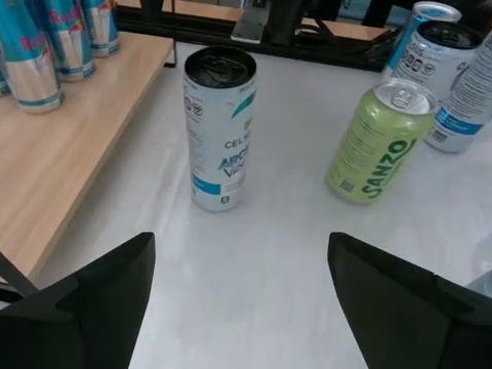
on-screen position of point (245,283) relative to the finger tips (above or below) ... Below
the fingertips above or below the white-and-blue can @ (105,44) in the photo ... Below
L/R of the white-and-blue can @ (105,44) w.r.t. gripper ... Left
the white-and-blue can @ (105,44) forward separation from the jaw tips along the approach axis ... 37.5 centimetres
